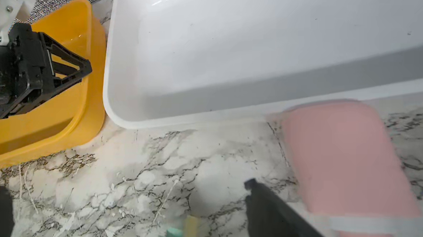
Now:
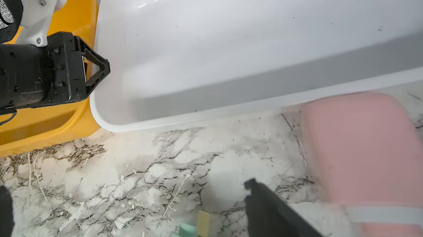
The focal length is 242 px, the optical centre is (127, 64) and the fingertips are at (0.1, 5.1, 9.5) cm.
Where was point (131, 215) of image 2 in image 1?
[121, 223]
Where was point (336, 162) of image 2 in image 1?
[314, 171]
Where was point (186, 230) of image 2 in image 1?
[173, 234]
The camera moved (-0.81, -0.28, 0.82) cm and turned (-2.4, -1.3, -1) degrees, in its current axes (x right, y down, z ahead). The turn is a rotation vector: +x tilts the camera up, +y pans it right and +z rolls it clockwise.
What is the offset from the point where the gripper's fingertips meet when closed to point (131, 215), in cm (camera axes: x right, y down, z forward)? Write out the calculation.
Match in image 1: (121, 223)
Lens distortion: small
Without the rotation = (121, 223) rotated by (2.4, 1.3, 1) degrees = (124, 209)
Shift in x = 124 - 131 = -7 px, too small to triangulate
Depth by eye: about 28.6 cm
Right of the camera: about 0.4 cm
Down from the camera: about 16.7 cm
From the fingertips = (right, down, depth) - fingertips = (0.4, 16.7, 28.6) - (0.1, 5.1, 9.5) = (0.3, 11.6, 19.1) cm
Would closing now pinch that exact spot? no
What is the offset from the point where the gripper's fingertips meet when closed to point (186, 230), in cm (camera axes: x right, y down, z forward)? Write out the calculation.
Match in image 1: (173, 234)
Lens distortion: small, but non-square pixels can throw off triangulation
Depth by eye: about 19.4 cm
Right of the camera: about 4.7 cm
Down from the camera: about 12.5 cm
From the fingertips = (right, down, depth) - fingertips = (4.7, 12.5, 19.4) - (0.1, 5.1, 9.5) = (4.6, 7.4, 9.9) cm
Would closing now pinch that exact spot? no
